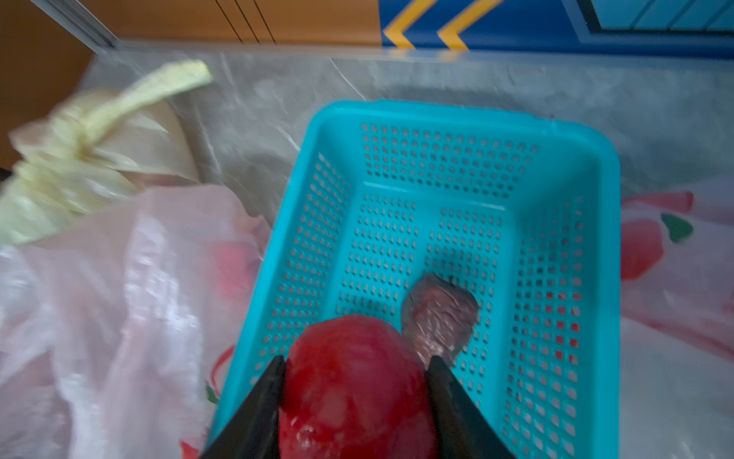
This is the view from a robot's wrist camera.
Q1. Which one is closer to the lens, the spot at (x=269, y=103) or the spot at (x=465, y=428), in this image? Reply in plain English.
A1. Looks like the spot at (x=465, y=428).

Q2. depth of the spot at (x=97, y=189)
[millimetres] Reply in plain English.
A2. Depth: 310 mm.

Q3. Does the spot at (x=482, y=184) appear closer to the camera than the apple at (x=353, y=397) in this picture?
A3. no

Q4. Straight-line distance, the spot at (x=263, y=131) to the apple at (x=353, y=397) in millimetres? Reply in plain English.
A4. ~417 mm

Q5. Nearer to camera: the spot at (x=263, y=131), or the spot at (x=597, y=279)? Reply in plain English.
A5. That would be the spot at (x=597, y=279).

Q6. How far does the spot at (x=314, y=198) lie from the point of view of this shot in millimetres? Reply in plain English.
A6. Maybe 275 mm.

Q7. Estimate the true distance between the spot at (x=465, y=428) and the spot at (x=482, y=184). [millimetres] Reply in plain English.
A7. approx 271 mm

